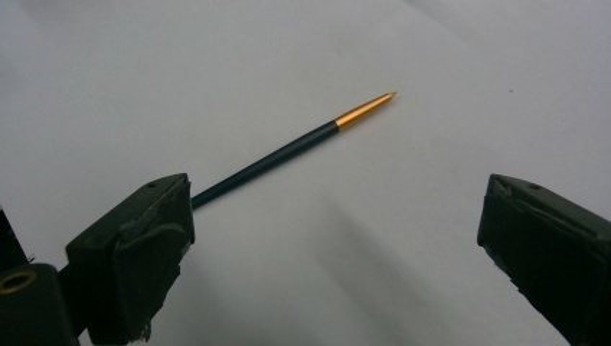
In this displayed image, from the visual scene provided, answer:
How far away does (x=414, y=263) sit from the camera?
14.8cm

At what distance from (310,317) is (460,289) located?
0.07 m

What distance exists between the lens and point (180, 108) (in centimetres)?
18.4

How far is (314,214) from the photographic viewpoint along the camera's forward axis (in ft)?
0.52

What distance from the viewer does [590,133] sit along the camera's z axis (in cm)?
16.8

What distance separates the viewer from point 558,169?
0.16 meters

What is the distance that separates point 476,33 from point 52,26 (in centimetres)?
28.0

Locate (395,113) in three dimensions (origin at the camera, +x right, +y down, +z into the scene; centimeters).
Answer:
(5.1, -3.4, 17.7)

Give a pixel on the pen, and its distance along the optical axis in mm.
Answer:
[288,149], 166 mm

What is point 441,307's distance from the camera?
0.14 meters

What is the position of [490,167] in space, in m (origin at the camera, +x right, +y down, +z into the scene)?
(0.097, -0.002, 0.163)

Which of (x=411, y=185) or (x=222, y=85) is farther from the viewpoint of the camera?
(x=222, y=85)

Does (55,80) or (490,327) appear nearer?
(490,327)

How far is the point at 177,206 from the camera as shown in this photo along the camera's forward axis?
0.08 metres

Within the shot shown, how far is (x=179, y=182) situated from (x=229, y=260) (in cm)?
7.7

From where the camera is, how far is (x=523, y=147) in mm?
166

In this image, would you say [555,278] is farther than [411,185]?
No
